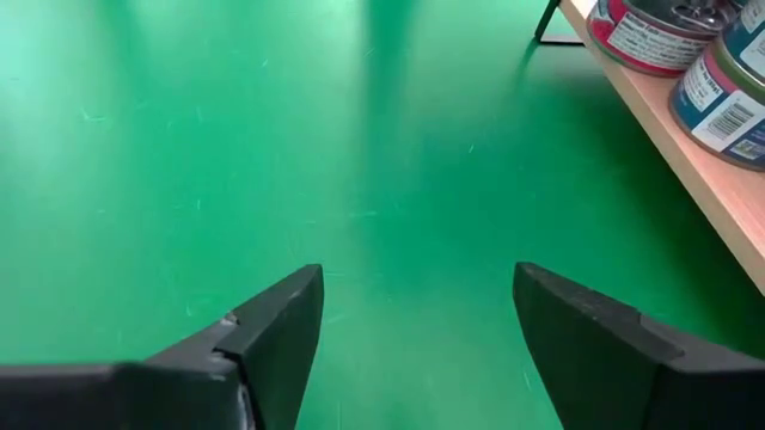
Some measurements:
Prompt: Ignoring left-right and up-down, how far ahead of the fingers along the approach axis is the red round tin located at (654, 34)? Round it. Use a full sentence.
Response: Moving straight along its axis, the tool tip reaches the level of the red round tin located at (654, 34) after 7 in.

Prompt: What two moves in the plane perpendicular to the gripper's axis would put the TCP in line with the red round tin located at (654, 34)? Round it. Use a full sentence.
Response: In the gripper's frame, pointing the fingers straight at the red round tin located at (654, 34) calls for a shift of 7 in right and 3 in up.

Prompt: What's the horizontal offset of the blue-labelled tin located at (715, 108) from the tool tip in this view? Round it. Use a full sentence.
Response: For the fingers to line up with the blue-labelled tin located at (715, 108), the hand should shift 7 in right.

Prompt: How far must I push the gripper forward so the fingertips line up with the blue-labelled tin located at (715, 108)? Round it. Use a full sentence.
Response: The approach-axis offset between the TCP and the blue-labelled tin located at (715, 108) is 5 in.

